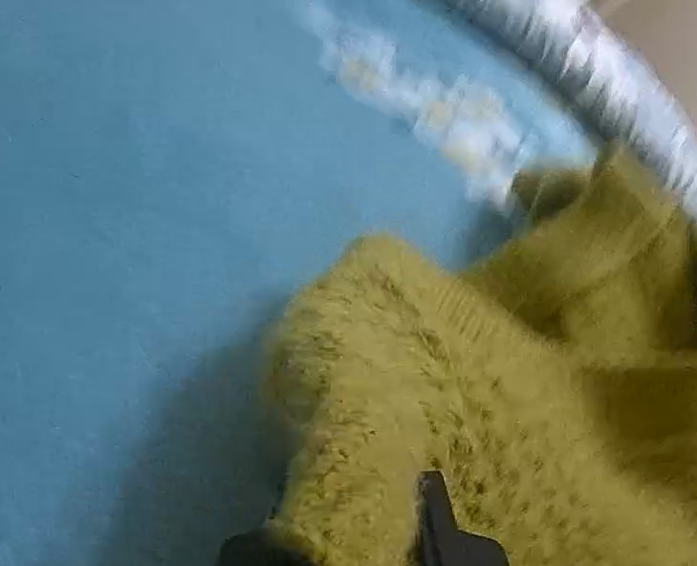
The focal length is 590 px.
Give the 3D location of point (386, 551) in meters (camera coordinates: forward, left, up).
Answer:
(0.090, -0.006, -0.044)

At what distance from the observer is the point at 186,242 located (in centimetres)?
18.0

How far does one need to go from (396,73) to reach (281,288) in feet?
0.77

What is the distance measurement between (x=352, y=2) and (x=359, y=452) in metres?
0.38

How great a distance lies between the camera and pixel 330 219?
0.780 feet

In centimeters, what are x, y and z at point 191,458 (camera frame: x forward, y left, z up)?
(14.0, 4.0, -4.4)

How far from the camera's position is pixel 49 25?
18.9cm

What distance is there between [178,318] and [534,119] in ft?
1.51

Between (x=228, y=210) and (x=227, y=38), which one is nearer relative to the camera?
(x=228, y=210)

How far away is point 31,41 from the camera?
178mm

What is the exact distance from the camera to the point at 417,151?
1.075 ft

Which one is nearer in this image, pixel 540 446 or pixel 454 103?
pixel 540 446

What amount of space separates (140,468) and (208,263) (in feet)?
0.24

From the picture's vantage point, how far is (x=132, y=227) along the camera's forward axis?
0.551 ft

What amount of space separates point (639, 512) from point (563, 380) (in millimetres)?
49

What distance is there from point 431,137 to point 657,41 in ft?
10.88

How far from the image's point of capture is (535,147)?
480mm

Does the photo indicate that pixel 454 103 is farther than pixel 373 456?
Yes

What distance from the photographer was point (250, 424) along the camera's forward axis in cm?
15.8

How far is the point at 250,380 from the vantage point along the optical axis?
0.17m

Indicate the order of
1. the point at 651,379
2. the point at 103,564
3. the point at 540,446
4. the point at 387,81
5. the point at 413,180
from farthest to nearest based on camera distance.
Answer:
1. the point at 387,81
2. the point at 413,180
3. the point at 651,379
4. the point at 540,446
5. the point at 103,564

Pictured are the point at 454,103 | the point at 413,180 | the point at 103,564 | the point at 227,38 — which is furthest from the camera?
the point at 454,103

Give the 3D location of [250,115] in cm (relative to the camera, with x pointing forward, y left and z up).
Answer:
(24.0, 4.2, 7.2)
